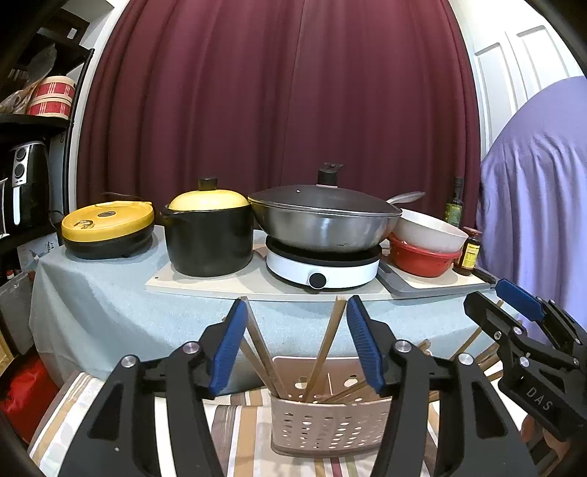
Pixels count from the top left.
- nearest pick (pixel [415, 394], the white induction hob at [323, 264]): pixel [415, 394]
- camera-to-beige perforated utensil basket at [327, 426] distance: 17.3 centimetres
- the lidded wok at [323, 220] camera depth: 35.0 centimetres
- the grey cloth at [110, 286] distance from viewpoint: 33.4 centimetres
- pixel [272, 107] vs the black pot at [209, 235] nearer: the black pot at [209, 235]
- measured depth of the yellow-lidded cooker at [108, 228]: 37.7 centimetres
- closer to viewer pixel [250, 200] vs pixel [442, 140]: pixel [250, 200]
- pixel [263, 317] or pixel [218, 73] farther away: pixel [218, 73]
